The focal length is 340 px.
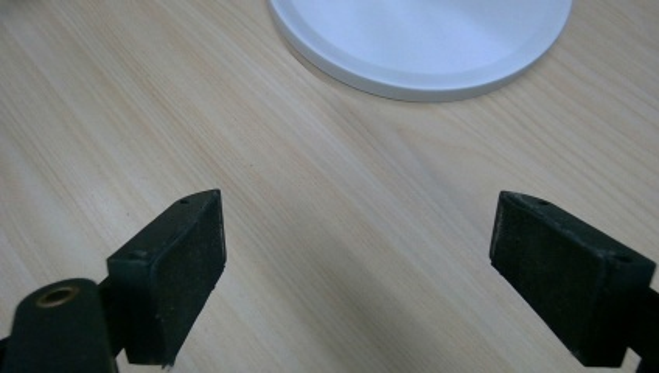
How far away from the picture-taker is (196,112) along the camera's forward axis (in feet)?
0.65

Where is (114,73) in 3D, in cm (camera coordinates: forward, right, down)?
(20.6, -13.2, -6.9)

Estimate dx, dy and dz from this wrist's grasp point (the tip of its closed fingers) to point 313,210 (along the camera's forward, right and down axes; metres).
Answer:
(0.070, -0.017, 0.007)

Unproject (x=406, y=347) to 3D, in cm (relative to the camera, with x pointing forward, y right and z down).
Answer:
(16.2, 3.7, 7.8)

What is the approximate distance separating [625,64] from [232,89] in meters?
0.25

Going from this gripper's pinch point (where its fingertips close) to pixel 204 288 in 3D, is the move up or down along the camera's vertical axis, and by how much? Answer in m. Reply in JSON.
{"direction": "down", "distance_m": 0.019}

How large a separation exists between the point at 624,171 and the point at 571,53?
8.4cm

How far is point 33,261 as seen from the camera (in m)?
0.17

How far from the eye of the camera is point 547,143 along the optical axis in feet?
0.65

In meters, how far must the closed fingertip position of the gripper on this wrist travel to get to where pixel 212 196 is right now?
0.05

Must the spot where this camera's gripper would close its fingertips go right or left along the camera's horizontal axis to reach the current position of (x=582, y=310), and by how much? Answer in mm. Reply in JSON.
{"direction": "right", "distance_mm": 44}

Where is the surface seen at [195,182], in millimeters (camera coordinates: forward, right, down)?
(185, -74, -2)

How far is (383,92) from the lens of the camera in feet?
0.66

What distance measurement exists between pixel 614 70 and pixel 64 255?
1.121ft

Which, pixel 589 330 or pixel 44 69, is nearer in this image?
pixel 589 330

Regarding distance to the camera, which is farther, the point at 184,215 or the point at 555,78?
the point at 555,78

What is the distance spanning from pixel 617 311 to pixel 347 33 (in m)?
0.19

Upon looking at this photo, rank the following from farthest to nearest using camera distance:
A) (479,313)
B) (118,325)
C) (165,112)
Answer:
(165,112), (479,313), (118,325)

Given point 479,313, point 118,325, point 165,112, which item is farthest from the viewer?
point 165,112

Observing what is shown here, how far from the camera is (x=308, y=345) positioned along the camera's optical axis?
0.16m

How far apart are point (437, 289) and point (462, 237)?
0.03m

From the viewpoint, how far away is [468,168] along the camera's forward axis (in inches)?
7.57

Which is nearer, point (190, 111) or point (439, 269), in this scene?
point (439, 269)

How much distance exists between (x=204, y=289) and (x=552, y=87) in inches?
9.10

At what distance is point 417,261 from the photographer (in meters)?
0.17

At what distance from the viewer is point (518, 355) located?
0.16 meters

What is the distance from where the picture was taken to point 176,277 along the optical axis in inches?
2.81
